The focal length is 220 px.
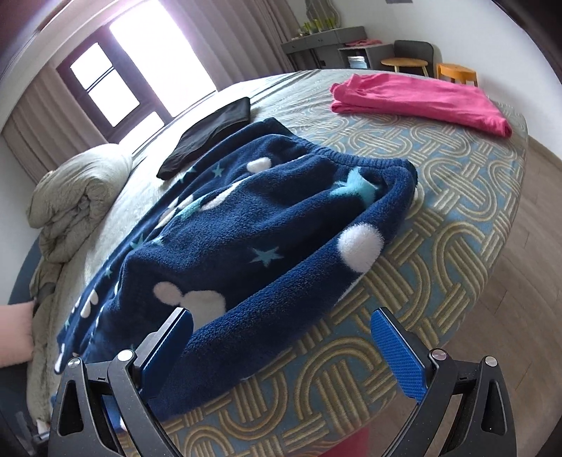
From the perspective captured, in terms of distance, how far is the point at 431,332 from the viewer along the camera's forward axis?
0.338ft

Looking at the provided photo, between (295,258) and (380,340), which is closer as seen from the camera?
(380,340)

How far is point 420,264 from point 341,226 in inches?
2.59

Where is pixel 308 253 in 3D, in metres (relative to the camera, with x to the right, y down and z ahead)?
(0.020, 0.007, 0.162)

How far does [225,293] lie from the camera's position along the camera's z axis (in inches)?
6.99

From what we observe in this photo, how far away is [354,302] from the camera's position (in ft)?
0.455

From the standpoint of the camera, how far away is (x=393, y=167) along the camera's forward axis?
145 millimetres

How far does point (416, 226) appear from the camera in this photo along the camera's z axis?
0.148m

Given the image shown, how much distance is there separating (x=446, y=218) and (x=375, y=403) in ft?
0.480

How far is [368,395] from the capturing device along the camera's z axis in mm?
99

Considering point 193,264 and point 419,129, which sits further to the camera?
point 419,129

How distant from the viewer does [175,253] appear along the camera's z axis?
182mm

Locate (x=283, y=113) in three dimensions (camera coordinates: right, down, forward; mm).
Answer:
(6, -290, 416)

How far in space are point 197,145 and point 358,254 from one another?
0.496 m

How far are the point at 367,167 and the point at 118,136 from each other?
8.399 feet

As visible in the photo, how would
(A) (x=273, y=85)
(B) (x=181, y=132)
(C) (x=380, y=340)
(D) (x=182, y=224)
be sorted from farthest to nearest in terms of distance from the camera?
(B) (x=181, y=132) → (A) (x=273, y=85) → (D) (x=182, y=224) → (C) (x=380, y=340)

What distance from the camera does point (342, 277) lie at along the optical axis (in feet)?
0.401
